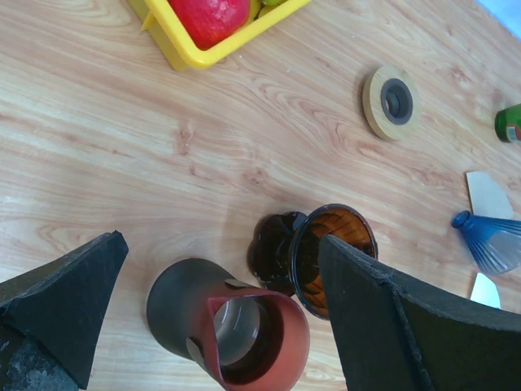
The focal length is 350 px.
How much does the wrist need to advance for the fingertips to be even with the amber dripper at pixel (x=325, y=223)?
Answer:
4.7 in.
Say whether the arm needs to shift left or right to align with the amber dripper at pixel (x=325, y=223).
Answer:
Right.
